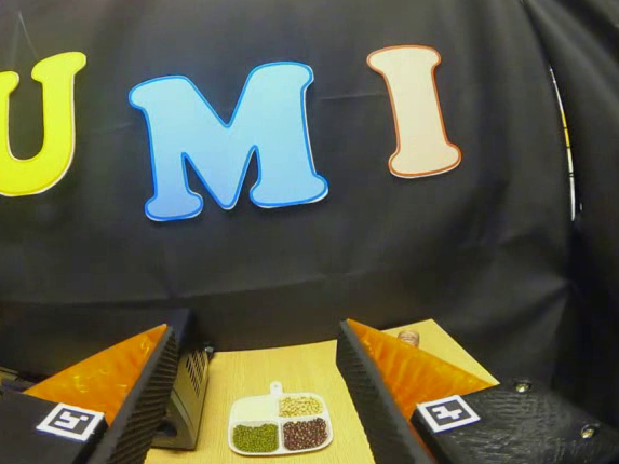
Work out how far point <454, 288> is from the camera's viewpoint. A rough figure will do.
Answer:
About 72 centimetres.
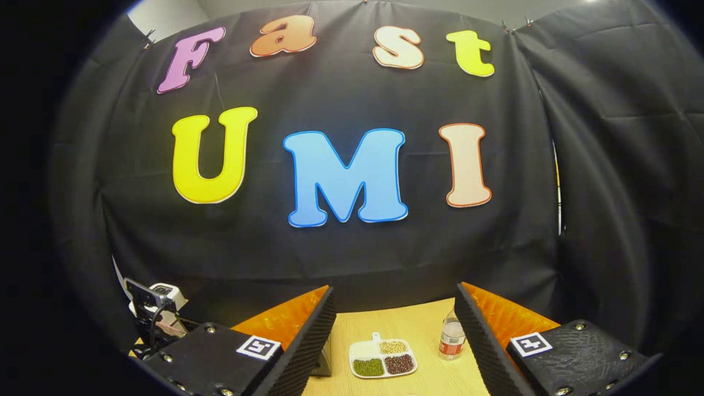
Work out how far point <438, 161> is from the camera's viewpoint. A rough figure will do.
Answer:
About 62 centimetres.
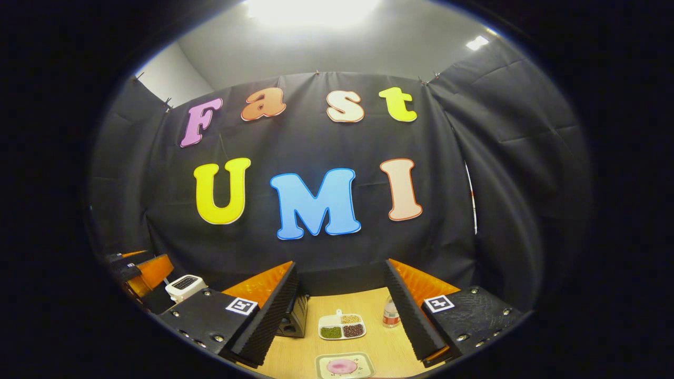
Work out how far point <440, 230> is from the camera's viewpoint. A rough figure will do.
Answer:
About 67 centimetres.
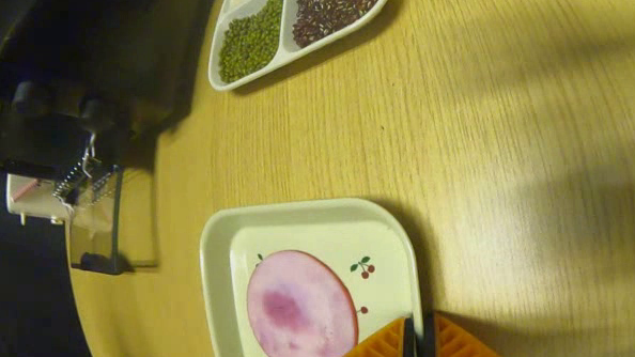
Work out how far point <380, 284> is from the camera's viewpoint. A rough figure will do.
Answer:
About 15 centimetres.
